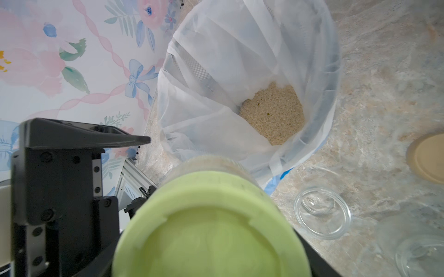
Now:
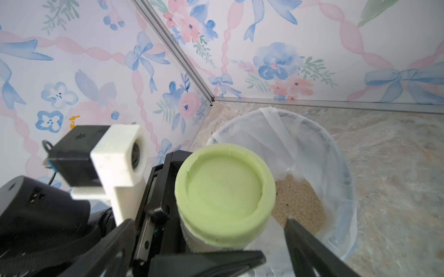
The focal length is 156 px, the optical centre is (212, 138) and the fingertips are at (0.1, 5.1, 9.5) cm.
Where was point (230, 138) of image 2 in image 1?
[196, 36]
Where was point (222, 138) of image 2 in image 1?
[185, 39]
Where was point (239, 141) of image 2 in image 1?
[209, 40]
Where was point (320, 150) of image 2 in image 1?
[308, 34]
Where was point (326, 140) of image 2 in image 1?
[318, 12]
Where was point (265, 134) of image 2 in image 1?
[240, 23]
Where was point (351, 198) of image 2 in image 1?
[333, 88]
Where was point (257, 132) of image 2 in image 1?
[229, 21]
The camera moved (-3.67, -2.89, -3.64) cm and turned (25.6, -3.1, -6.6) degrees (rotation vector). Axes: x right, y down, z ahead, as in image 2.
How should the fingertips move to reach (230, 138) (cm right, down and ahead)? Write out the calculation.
In image 1: (196, 36)
Lens distortion: small, but non-square pixels can throw off triangulation
Depth by eye ~ 31.5 cm
Right of the camera = (x - centre x) * depth / focal length = (230 - 212) * 31.5 / 156 = 3.6 cm
Down from the camera = (y - centre y) * depth / focal length = (138 - 138) * 31.5 / 156 = 0.0 cm
Offset = (right, down, depth) - fingertips = (3.6, 0.0, 31.5) - (0.1, 5.1, 9.5) = (3.5, -5.1, 22.0) cm
If I closed now, would that point be between the fingertips? no
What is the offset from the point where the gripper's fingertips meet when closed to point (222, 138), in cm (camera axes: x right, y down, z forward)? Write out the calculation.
In image 1: (185, 39)
Lens distortion: small, but non-square pixels can throw off triangulation
Depth by eye ~ 32.0 cm
Right of the camera = (x - centre x) * depth / focal length = (222 - 212) * 32.0 / 156 = 2.1 cm
Down from the camera = (y - centre y) * depth / focal length = (138 - 138) * 32.0 / 156 = 0.0 cm
Offset = (right, down, depth) - fingertips = (2.1, 0.0, 32.0) - (0.1, 5.1, 9.5) = (2.0, -5.1, 22.5) cm
If I closed now, would that point be between the fingertips? no
